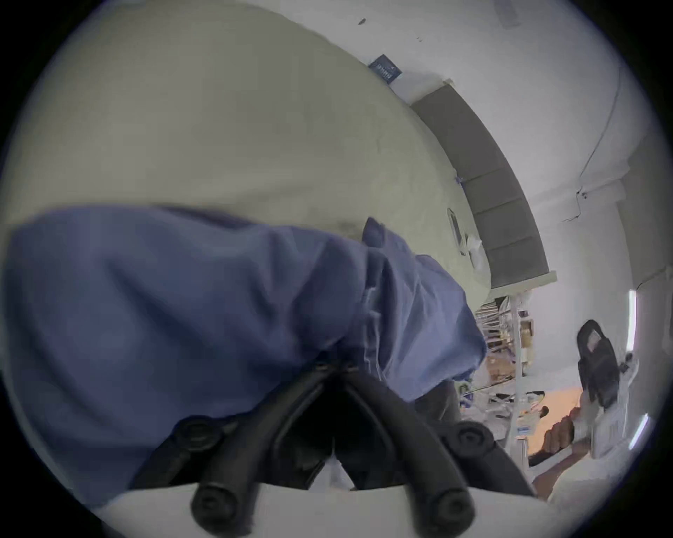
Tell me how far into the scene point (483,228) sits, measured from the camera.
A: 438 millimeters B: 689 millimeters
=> B
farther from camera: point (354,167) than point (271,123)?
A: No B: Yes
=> B
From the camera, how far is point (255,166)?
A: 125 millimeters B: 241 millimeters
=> A
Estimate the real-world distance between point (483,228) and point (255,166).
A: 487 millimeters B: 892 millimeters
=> B
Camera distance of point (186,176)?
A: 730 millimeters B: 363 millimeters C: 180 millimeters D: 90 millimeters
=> D
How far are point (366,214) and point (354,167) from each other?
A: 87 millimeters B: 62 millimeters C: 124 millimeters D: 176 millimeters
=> B
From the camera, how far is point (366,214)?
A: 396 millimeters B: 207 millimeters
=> B
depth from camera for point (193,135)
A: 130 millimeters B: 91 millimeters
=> B
